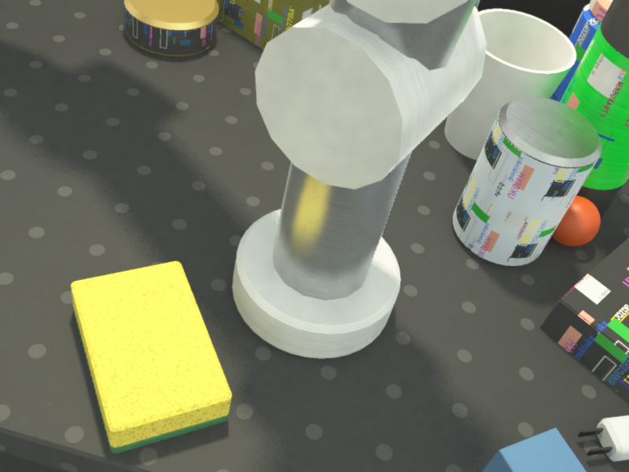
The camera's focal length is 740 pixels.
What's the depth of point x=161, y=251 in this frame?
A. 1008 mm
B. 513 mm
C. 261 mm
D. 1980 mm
B.
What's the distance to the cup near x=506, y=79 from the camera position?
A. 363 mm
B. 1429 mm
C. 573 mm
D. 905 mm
C.
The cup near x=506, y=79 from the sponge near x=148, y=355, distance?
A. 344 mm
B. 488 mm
A.
